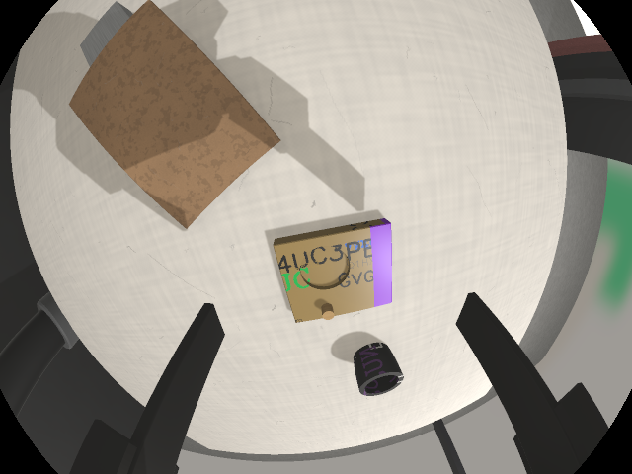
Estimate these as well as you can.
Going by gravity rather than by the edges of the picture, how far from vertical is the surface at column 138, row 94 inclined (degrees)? 75°.
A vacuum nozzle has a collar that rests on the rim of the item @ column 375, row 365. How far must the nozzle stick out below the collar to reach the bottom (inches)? 1.1 inches.
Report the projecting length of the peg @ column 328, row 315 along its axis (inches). 0.3 inches.
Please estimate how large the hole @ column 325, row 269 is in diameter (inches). 1.2 inches.
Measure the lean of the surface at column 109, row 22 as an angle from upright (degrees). 90°.
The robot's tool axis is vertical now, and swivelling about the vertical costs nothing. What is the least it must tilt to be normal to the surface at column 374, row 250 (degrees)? 0°.
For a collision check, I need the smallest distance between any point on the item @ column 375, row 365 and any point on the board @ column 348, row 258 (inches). 2.0 inches.
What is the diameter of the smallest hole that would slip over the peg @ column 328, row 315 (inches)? 0.3 inches.
